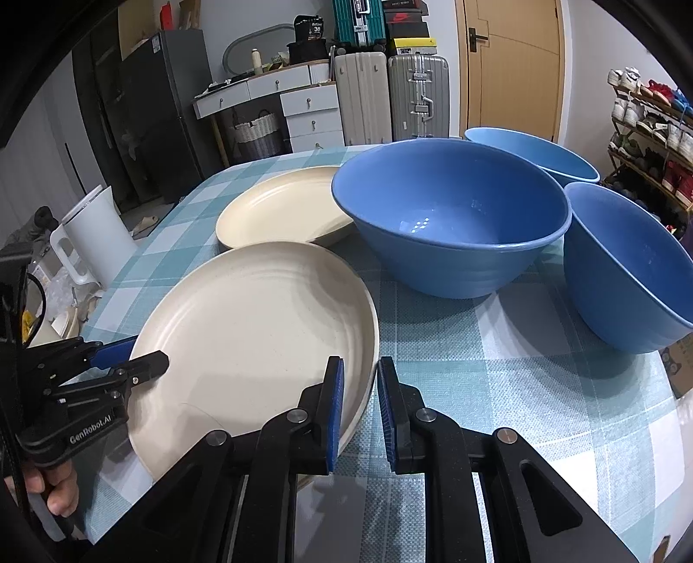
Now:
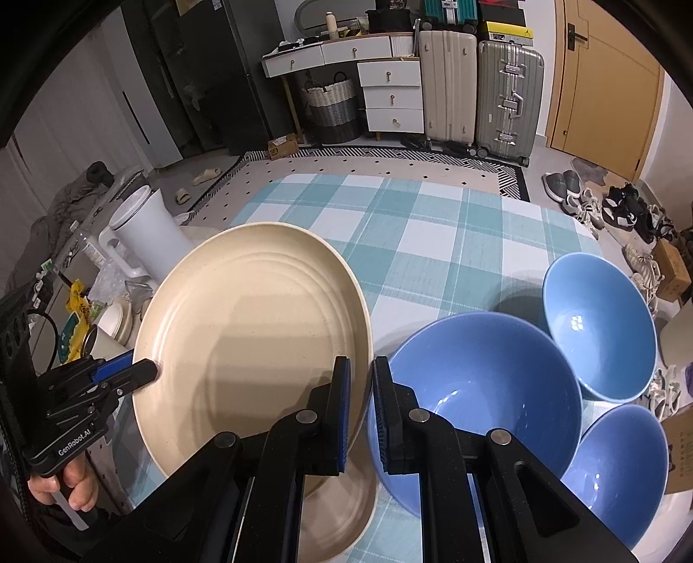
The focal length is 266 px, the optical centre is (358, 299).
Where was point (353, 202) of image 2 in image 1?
[289, 167]
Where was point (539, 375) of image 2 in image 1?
[491, 181]
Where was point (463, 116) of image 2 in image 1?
[379, 128]
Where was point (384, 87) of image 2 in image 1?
[305, 114]
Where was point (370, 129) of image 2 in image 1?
hidden
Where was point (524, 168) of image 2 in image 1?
hidden
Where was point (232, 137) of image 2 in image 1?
[167, 185]
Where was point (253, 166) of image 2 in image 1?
hidden
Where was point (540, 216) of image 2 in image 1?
hidden
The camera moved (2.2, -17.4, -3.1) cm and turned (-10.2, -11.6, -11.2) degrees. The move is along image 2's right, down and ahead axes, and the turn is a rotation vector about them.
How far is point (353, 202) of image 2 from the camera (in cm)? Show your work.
In image 1: (289, 167)
Lens distortion: too large to triangulate
Estimated depth ~ 43.7 cm
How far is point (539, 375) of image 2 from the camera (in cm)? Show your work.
In image 1: (491, 181)
Lens distortion: too large to triangulate
Estimated depth ~ 18.2 cm
